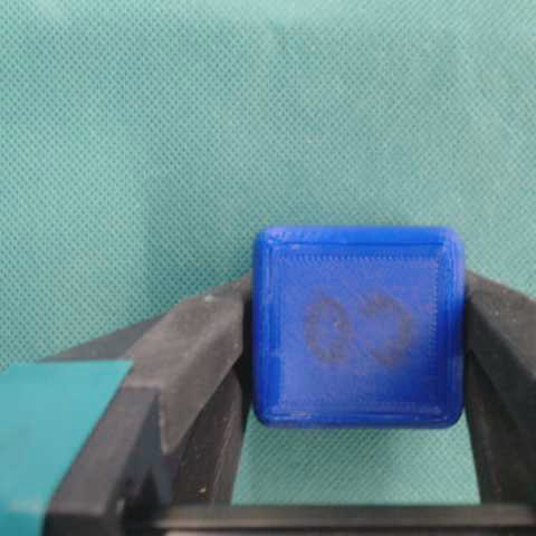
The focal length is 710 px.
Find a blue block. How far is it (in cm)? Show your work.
Pixel: (357, 329)
Edge pixels: (252, 327), (462, 327)
Span in the image = 462 - 252 = 210 px
Actual span ≈ 3.9 cm
Distance = focal length × actual span / span in the image = 710 × 3.9 / 210 = 13.2 cm
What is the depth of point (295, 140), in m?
0.166
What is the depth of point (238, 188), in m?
0.166
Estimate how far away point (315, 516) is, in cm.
7.3
